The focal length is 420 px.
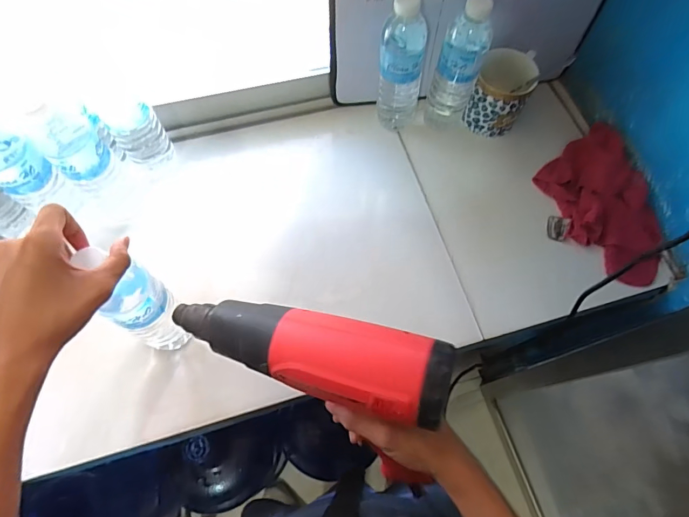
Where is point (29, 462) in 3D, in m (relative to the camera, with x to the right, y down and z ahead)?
(-0.338, 0.218, 0.467)

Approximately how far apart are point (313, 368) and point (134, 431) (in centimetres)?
29.2

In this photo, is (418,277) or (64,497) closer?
(418,277)

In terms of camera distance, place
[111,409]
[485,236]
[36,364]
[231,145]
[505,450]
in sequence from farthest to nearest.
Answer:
[505,450], [231,145], [485,236], [111,409], [36,364]

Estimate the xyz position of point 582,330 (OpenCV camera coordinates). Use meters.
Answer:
(0.451, 0.136, 0.791)

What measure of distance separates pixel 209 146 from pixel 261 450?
0.653 metres

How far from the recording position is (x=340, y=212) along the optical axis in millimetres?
622

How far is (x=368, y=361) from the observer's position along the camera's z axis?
0.334 m

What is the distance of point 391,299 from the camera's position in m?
0.568

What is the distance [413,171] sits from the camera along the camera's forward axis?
24.76 inches

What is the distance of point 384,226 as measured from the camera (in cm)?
60.3

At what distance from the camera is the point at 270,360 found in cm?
36.5

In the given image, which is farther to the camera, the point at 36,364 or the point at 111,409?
the point at 111,409

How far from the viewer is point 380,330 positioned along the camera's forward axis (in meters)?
0.359

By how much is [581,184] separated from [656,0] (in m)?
0.246

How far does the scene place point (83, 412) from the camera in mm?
500

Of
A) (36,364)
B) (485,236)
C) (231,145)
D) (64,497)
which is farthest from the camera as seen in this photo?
(64,497)

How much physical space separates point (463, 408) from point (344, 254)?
37.53 inches

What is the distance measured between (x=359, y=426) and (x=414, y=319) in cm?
21.4

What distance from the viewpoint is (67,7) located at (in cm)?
57.8

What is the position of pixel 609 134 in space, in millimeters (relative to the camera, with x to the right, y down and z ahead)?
(405, -190, 629)

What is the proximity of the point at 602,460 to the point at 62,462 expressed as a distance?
55.33 inches

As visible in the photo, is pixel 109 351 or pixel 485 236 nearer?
pixel 109 351
